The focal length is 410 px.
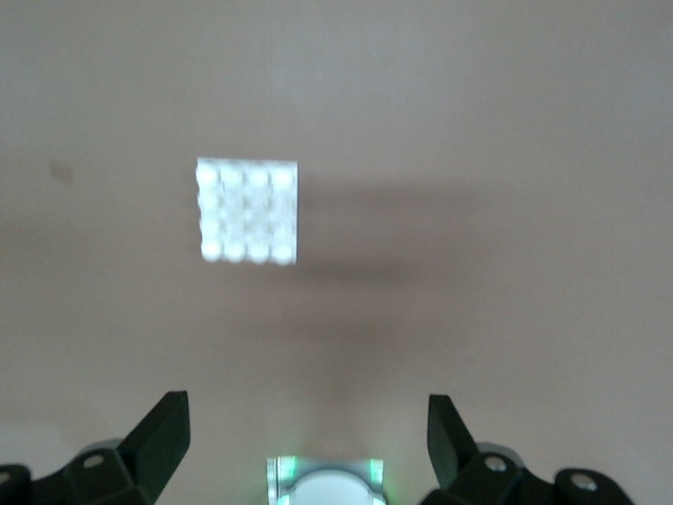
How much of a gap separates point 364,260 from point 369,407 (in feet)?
0.781

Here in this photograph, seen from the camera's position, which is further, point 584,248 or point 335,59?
point 584,248

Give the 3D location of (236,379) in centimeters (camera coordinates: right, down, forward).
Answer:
(-15.6, 18.9, 61.4)

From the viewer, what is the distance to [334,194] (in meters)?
0.530

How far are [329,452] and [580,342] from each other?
419 millimetres

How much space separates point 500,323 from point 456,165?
0.235 meters

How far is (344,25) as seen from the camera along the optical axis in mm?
470

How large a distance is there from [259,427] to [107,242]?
35.7 cm

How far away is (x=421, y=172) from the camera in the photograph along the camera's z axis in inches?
20.43

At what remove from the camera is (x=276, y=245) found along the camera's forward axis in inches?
21.25

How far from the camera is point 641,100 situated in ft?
1.603

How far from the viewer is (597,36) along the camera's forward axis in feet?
1.538

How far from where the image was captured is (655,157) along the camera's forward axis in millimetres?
508

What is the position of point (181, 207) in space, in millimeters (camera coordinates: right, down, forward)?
(-209, -62, 539)

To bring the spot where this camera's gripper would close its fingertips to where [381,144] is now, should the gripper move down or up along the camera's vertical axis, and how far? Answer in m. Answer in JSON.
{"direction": "up", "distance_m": 0.197}

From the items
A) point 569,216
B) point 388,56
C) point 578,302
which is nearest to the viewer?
point 388,56

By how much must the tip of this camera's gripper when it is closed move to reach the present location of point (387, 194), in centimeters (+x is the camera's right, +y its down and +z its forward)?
(7.3, -13.8, 36.4)

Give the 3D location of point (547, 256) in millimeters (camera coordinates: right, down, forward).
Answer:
(282, 3, 549)

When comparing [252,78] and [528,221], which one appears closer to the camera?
[252,78]

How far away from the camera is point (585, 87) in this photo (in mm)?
486

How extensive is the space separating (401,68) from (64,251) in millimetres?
509

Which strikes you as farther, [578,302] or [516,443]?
[516,443]

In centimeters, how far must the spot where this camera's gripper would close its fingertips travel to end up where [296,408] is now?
50.0

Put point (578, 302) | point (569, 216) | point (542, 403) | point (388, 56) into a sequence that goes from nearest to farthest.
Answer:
1. point (388, 56)
2. point (569, 216)
3. point (578, 302)
4. point (542, 403)

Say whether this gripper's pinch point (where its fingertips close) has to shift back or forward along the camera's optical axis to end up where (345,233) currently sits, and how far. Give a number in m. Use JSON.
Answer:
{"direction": "forward", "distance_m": 0.381}

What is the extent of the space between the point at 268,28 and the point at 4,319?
55.4 cm

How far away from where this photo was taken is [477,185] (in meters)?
0.523
